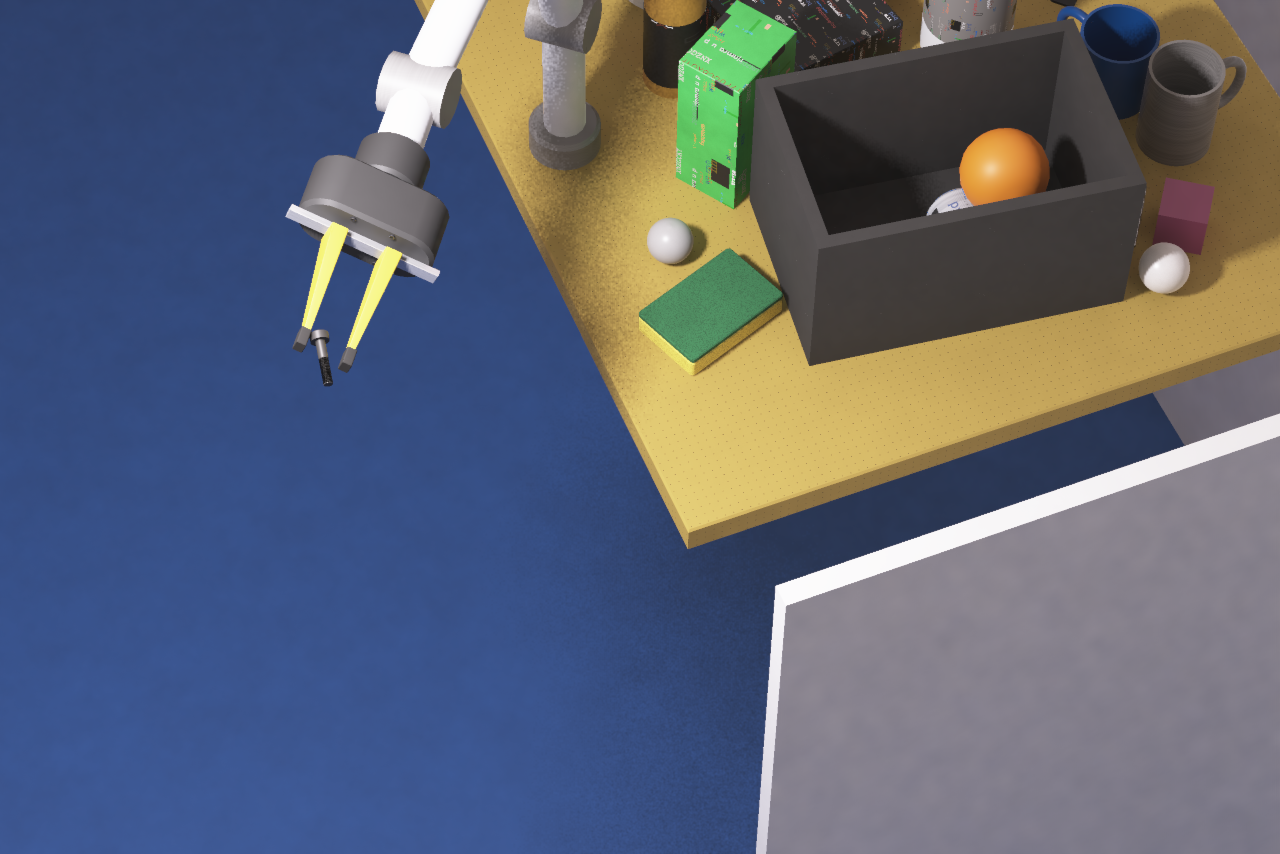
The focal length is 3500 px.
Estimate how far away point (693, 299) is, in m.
3.17
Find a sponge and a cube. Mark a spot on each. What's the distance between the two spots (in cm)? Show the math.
Sponge: at (710, 311), depth ≈ 316.7 cm
Cube: at (1184, 215), depth ≈ 321.1 cm
Gap in the image plane ≈ 44.5 cm
Depth gap = 321.1 − 316.7 = 4.4 cm
Straight-line distance = √(gap in the image plane² + depth gap²) = √(44.5² + 4.4²) = 44.7 cm
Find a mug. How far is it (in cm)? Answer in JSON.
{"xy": [1118, 50], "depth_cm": 336.2}
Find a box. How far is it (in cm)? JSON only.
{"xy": [726, 99], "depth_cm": 315.3}
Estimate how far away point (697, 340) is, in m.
3.15
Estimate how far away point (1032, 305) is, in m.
3.18
